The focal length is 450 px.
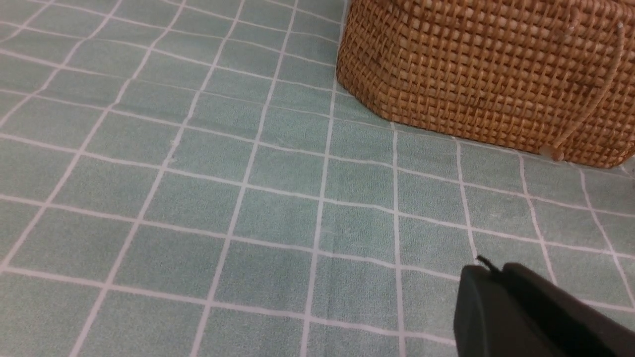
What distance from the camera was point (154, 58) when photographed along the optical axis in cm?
33.4

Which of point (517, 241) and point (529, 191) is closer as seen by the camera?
point (517, 241)

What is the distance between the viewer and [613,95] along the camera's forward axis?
0.302 meters

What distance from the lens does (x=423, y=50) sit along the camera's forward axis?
0.969 ft

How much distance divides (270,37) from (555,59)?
221mm

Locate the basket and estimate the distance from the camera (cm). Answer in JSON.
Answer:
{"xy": [486, 74], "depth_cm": 30.3}

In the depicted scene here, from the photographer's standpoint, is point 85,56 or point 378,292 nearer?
point 378,292

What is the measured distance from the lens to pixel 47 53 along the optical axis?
1.029ft

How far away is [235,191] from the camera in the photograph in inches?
10.22

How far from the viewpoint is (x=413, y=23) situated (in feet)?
0.939

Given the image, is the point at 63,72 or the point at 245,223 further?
the point at 63,72

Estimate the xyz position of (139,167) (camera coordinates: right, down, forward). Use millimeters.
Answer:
(-104, -10, 258)

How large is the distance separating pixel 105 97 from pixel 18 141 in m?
0.060

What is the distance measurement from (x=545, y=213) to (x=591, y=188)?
5.9 cm

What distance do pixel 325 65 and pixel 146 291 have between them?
0.779 ft

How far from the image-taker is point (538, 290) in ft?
0.332

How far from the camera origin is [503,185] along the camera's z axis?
31.1 cm

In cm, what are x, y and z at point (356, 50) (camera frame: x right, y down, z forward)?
(2.7, -9.8, 32.9)
